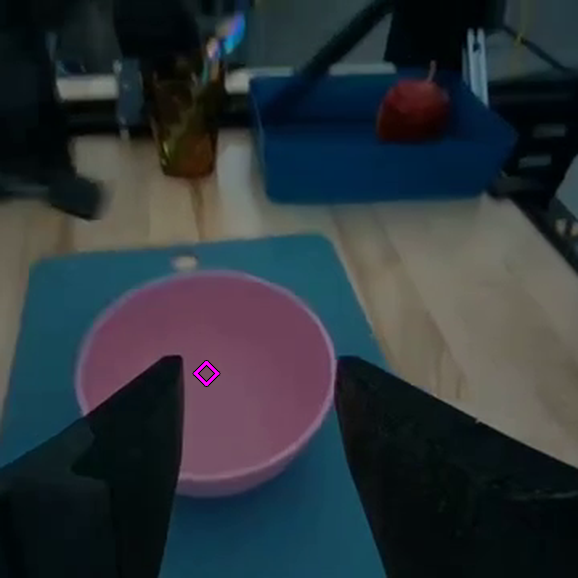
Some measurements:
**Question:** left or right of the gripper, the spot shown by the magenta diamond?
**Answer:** left

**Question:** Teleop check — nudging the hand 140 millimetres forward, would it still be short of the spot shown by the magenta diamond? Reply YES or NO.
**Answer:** YES

